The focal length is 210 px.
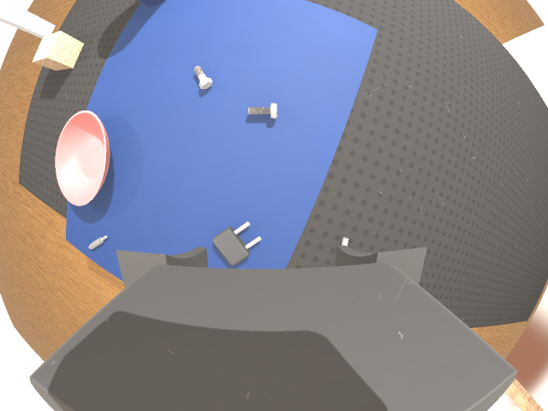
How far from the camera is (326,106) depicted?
19.9 cm

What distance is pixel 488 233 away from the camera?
0.219 metres

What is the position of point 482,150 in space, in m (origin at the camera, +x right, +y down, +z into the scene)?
(0.304, -0.081, 0.199)

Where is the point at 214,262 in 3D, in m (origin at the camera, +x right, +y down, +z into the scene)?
(-0.067, 0.064, 0.229)

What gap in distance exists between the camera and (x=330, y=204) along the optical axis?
0.712 ft

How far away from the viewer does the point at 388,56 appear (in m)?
0.187

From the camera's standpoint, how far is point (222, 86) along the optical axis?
19.8 cm

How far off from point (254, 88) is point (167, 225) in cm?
17.7

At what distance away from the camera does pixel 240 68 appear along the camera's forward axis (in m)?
0.194

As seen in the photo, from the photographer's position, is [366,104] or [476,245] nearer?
[366,104]

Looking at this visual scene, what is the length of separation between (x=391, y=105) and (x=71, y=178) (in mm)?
419

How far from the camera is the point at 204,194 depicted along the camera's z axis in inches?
8.52

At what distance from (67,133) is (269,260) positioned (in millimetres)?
319

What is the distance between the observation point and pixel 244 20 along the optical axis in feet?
0.599

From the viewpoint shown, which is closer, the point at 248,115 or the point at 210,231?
the point at 248,115
